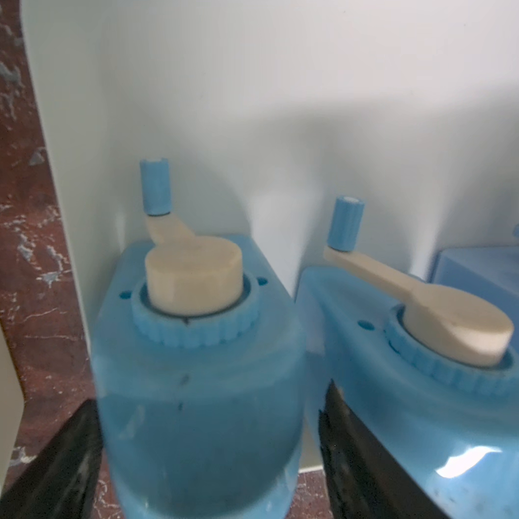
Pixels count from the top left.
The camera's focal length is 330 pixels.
Distance of the white tray located at (301,81) from the gripper fingertips? Tell me briefly. Answer: 11.5 centimetres from the fingertips.
what move, relative to the hand itself, reaches the light blue sharpener located at (200,362)
Tell me briefly. Answer: 0.2 centimetres to the left, 2.9 centimetres up and 1.0 centimetres back to get there.
